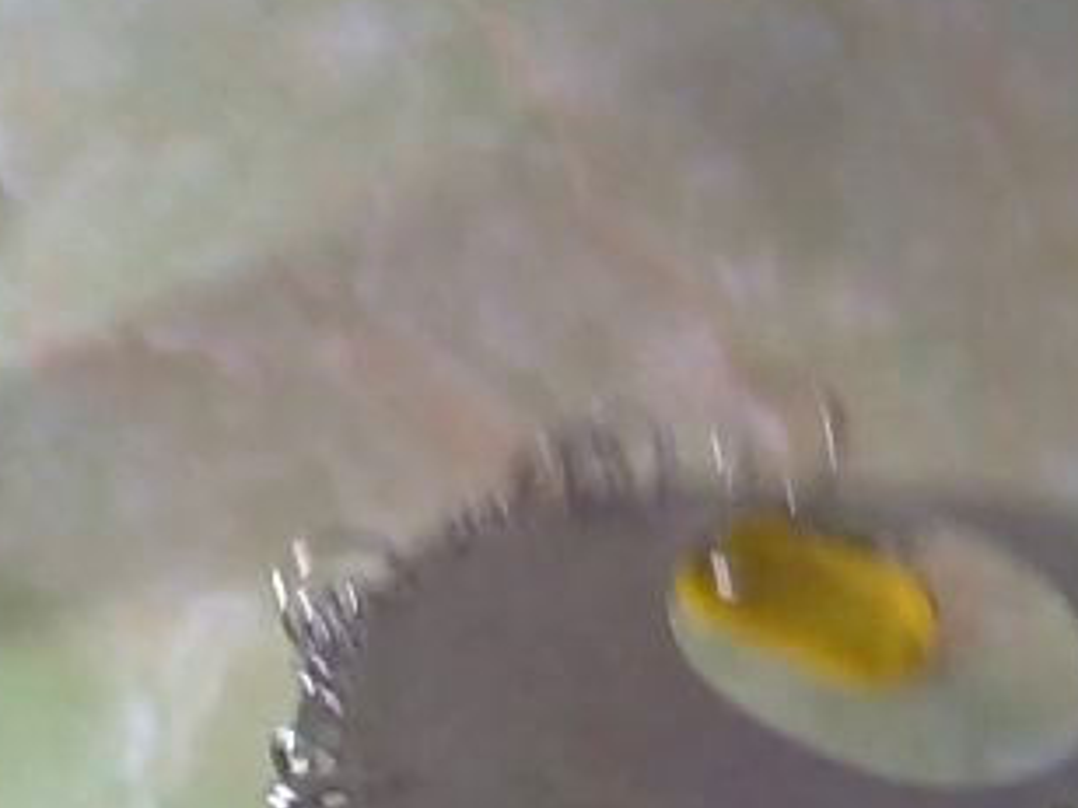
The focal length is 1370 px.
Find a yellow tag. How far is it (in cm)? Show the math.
Position in the image: (803, 596)
Endpoints: (707, 553), (936, 649)
Span in pixels = √((936 - 707)² + (649 - 553)²) = 248 px
Physical span ≈ 4.4 cm
Distance = focal length × physical span / span in pixels = 1370 × 4.4 / 248 = 24.3 cm
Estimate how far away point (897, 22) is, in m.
0.309
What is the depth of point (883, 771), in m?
0.233
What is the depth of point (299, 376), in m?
0.321
